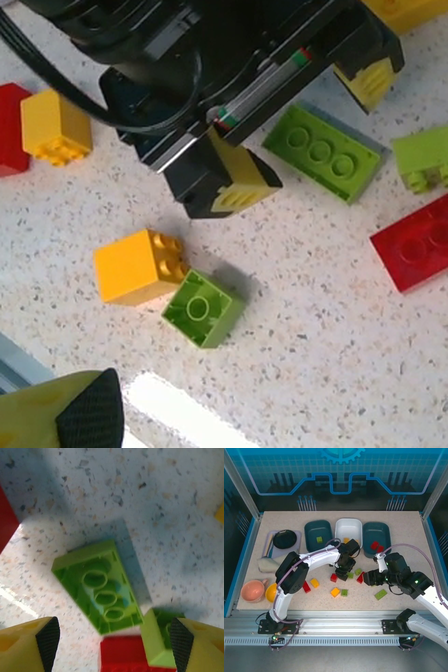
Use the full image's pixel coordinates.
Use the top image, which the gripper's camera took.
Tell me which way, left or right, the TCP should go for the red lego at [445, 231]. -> I'd say right.
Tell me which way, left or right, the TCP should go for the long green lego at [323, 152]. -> I'd say right.
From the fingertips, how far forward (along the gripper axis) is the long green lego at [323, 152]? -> Roughly 21 centimetres.
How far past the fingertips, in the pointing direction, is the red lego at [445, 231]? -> Close to 15 centimetres.
